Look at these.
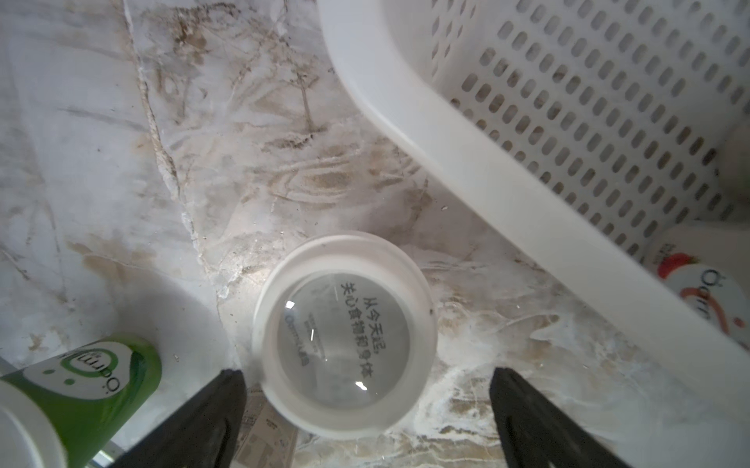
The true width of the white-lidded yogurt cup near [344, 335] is 0.066 m.
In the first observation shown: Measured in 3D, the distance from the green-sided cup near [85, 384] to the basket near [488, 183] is 0.206 m.
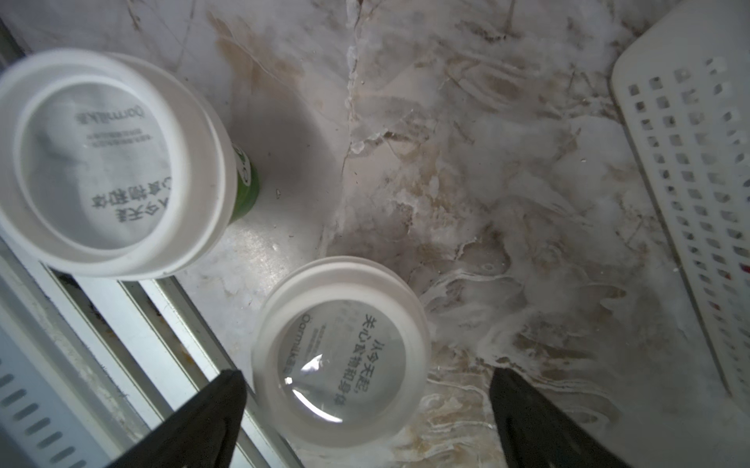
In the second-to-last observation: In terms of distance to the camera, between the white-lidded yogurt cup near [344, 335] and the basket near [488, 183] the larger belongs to the white-lidded yogurt cup.
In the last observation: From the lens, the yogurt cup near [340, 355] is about 0.108 m away.
